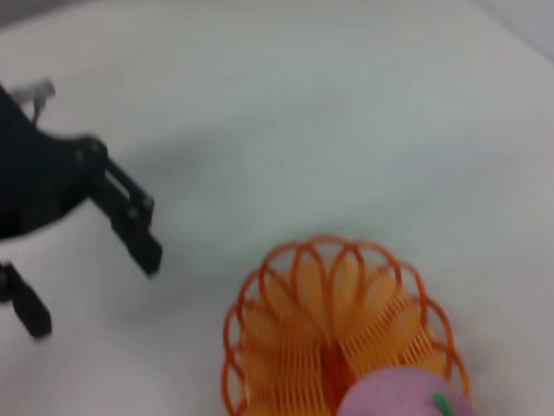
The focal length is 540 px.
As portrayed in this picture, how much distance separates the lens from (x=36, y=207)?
245mm

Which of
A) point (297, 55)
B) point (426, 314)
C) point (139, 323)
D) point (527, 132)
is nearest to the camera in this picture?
point (426, 314)

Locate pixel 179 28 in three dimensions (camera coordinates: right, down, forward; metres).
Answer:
(-0.110, -0.201, 0.611)

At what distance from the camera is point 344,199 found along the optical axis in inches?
16.30

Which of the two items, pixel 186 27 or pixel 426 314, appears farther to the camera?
pixel 186 27

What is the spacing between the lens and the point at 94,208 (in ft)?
1.468

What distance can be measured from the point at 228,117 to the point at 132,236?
265 mm

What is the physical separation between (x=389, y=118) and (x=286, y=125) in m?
0.090

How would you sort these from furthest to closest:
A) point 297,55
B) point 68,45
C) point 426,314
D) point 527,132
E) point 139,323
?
point 68,45, point 297,55, point 527,132, point 139,323, point 426,314

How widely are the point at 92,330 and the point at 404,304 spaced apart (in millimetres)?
210

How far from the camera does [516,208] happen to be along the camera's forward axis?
385 mm

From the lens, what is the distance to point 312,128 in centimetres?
47.2

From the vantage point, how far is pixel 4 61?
2.029ft

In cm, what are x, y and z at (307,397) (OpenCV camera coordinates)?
(1.8, 11.0, 31.3)

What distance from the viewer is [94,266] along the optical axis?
408 mm

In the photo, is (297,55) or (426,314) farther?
(297,55)

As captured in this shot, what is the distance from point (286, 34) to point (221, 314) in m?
0.333

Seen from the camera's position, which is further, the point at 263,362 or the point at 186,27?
the point at 186,27

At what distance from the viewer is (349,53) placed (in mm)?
534

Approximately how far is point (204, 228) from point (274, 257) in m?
0.078

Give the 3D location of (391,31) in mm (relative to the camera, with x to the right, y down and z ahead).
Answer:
(116, -178, 547)

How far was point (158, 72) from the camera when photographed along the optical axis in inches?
22.12

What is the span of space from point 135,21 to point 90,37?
0.055 metres
